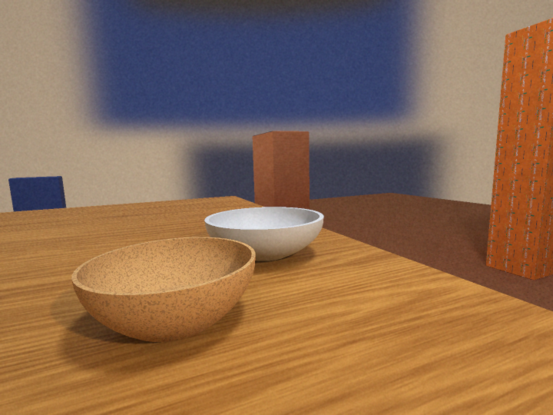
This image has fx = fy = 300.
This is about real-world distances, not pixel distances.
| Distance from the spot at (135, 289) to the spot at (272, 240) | 111 mm |
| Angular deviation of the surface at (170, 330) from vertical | 39 degrees |
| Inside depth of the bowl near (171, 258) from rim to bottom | 32 mm |
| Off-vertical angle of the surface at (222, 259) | 24 degrees |
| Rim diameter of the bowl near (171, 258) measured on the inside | 101 mm |
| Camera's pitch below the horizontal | 9 degrees |
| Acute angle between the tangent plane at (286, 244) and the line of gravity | 33 degrees |
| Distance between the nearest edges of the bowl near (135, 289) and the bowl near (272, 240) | 25 mm |
